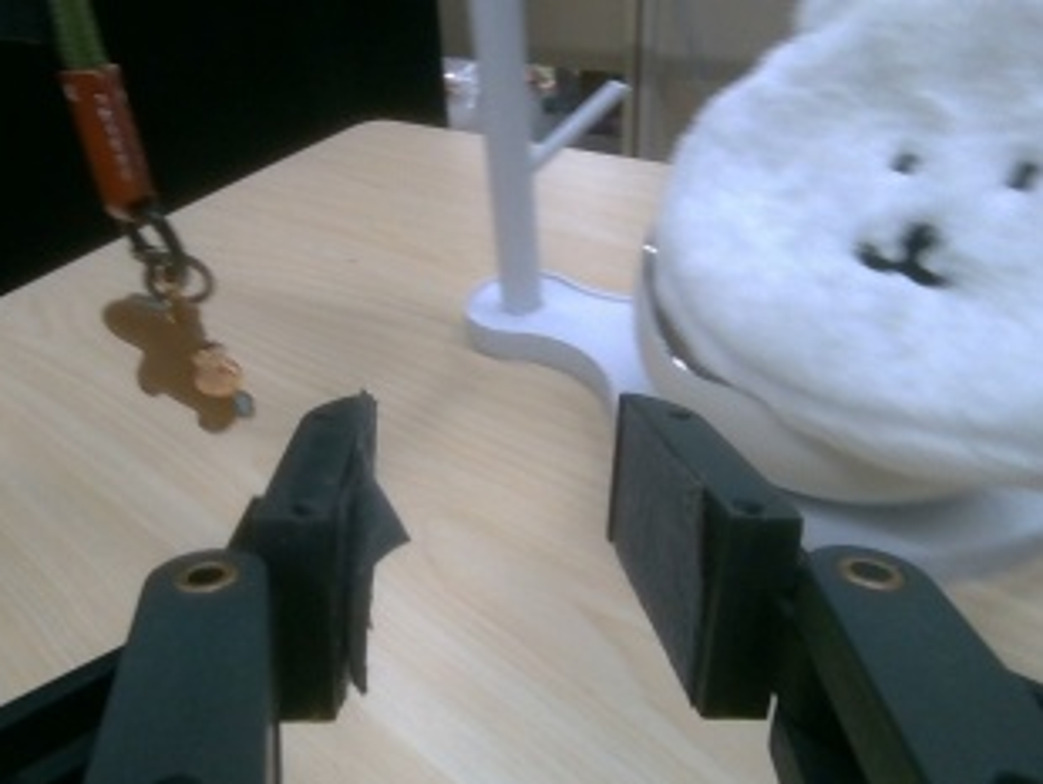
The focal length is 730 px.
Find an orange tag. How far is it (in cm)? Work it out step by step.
Location: (95, 95)
Endpoints: (84, 149), (136, 134)
Size in the image = √((136 - 84)² + (149 - 134)²) = 54 px
Actual size ≈ 1.4 cm
Distance from the camera = focal length × actual size / size in the image = 730 × 1.4 / 54 = 18.9 cm
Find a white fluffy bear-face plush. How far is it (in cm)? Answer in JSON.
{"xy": [900, 277], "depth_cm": 17.9}
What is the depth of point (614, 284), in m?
0.390
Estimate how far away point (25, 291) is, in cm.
48.7
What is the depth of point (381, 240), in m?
0.469
